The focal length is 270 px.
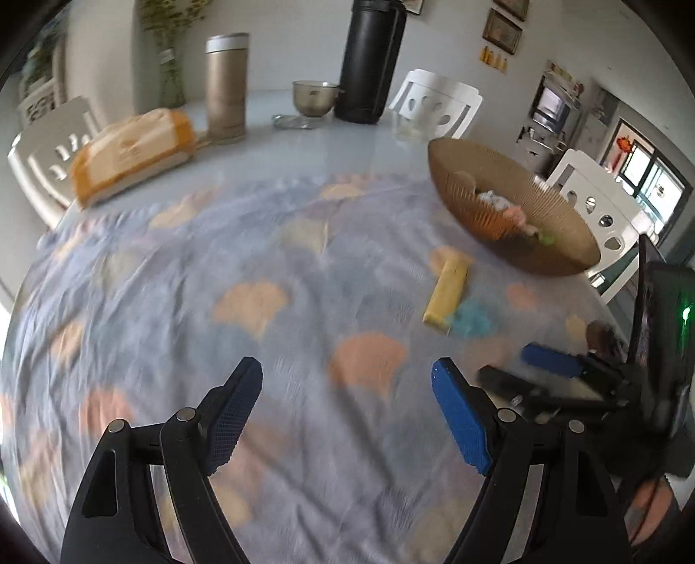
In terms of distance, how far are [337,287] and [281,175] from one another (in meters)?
0.186

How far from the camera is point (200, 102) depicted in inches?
22.92

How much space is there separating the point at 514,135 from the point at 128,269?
6.112 ft

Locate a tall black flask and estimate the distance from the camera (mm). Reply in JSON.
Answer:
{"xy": [369, 61], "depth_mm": 392}

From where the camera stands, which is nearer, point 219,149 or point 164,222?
point 164,222

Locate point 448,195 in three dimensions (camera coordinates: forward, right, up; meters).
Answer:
(0.241, 0.105, 0.094)

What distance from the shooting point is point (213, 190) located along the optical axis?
0.266 meters

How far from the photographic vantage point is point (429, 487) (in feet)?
0.399

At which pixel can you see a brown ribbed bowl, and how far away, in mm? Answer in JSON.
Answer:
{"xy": [560, 256], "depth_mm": 179}

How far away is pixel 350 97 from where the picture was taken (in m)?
0.471

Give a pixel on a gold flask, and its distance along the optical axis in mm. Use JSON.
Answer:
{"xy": [226, 87], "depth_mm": 292}

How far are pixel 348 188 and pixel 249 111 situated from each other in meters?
0.423

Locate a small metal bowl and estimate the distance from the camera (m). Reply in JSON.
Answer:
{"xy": [315, 98], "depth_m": 0.455}

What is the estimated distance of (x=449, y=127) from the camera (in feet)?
2.064

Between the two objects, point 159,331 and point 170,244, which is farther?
point 170,244

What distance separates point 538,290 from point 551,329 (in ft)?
0.177

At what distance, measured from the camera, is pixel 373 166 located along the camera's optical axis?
1.183 feet

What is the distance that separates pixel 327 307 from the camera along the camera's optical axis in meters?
0.194

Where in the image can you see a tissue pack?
(130,152)

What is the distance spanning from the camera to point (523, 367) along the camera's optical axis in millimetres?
184

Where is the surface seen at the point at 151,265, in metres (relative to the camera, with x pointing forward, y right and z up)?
(0.186, -0.165, 0.021)

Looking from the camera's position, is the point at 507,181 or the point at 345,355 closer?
the point at 345,355
